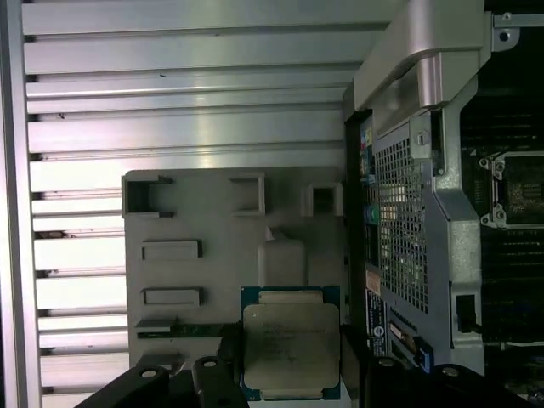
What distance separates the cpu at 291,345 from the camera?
The cpu at 291,345 sits about 14.6 centimeters away.
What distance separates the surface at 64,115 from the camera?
The surface at 64,115 sits about 33.8 centimeters away.
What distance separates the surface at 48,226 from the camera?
The surface at 48,226 sits about 33.8 centimeters away.
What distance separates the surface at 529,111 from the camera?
The surface at 529,111 sits about 32.3 centimeters away.
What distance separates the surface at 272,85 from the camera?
The surface at 272,85 sits about 33.9 centimeters away.
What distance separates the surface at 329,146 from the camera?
The surface at 329,146 sits about 34.0 centimeters away.
